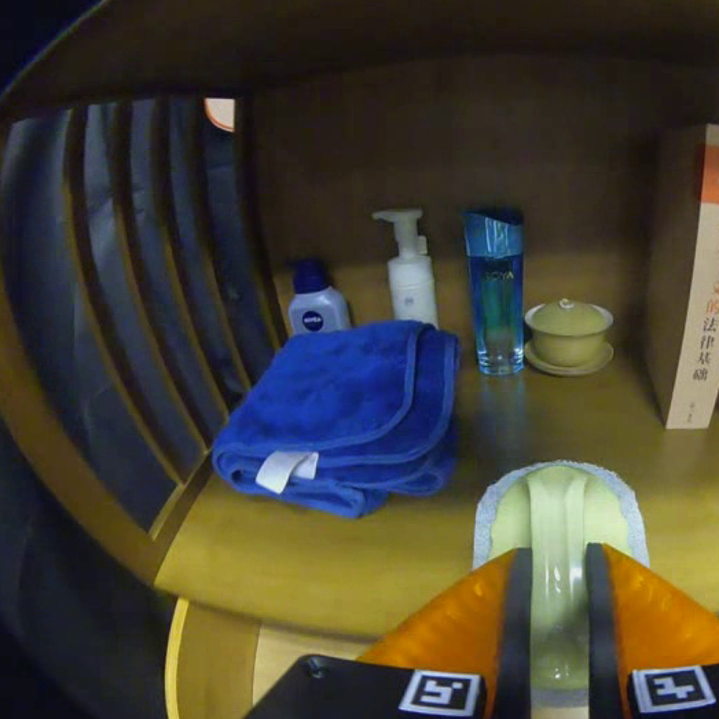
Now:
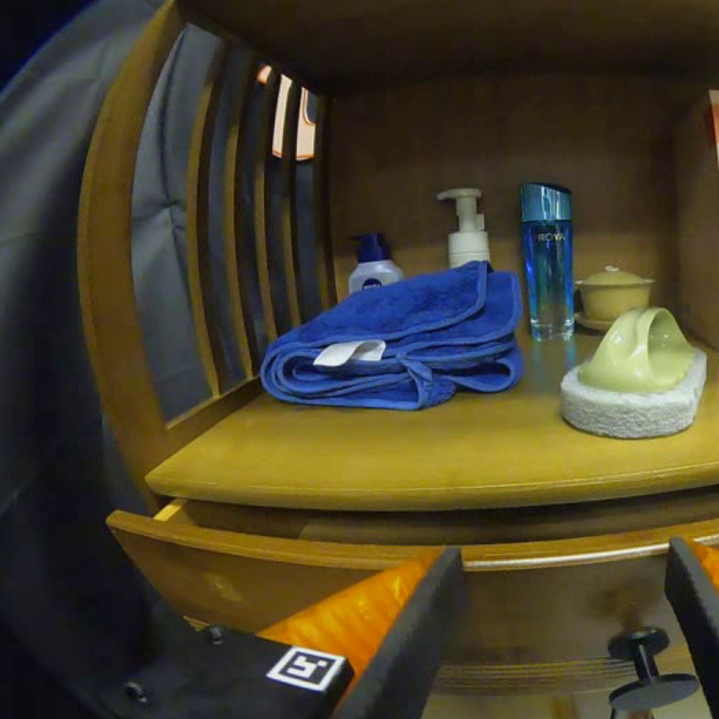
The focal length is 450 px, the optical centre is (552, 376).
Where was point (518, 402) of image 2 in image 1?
[447, 515]
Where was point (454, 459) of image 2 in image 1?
[388, 598]
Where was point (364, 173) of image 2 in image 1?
[295, 175]
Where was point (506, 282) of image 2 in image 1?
[439, 362]
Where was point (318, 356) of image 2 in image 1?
[258, 473]
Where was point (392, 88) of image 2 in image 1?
[321, 77]
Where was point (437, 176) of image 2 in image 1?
[375, 187]
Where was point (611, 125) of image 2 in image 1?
[585, 122]
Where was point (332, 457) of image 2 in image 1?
[292, 580]
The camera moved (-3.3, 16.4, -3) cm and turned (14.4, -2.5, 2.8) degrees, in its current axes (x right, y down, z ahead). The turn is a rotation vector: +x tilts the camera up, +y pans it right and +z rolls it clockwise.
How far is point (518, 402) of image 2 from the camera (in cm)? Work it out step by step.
Same point in image 1: (447, 515)
Lens distortion: too large to triangulate
Estimated depth: about 28.9 cm
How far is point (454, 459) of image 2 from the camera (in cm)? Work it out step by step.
Same point in image 1: (388, 598)
Lens distortion: too large to triangulate
Estimated depth: about 21.5 cm
